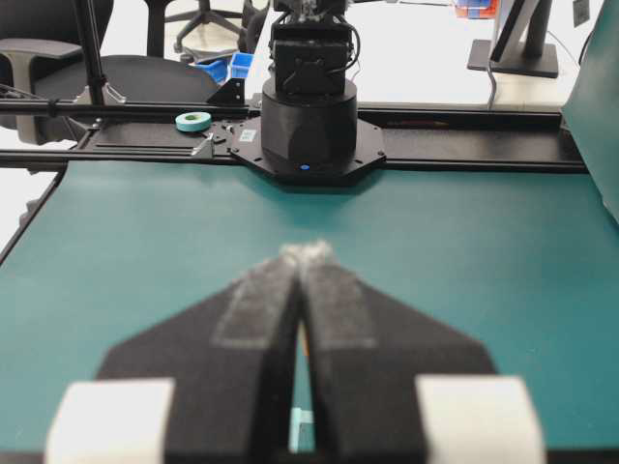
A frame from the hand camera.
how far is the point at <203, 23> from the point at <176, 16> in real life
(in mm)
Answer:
Estimated: 136 mm.
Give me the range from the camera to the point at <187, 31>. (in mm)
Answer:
About 3098 mm from the camera.
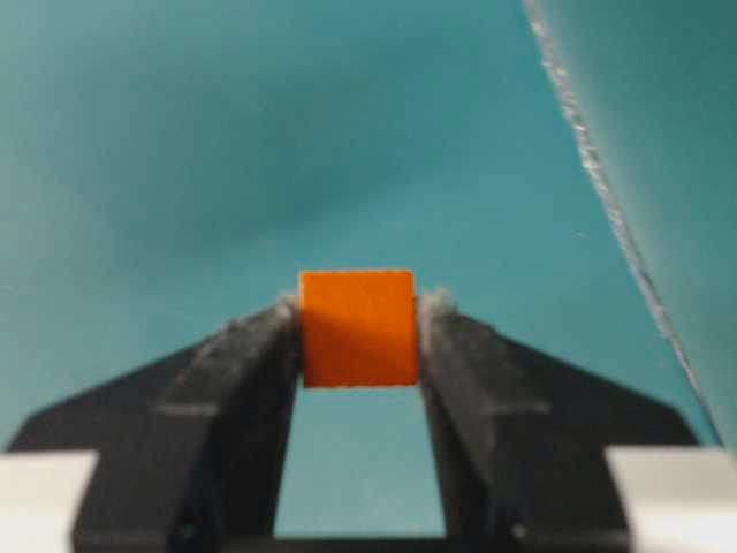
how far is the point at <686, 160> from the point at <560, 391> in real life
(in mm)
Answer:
Estimated: 245 mm.
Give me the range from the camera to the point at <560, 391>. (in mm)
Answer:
About 99 mm from the camera.
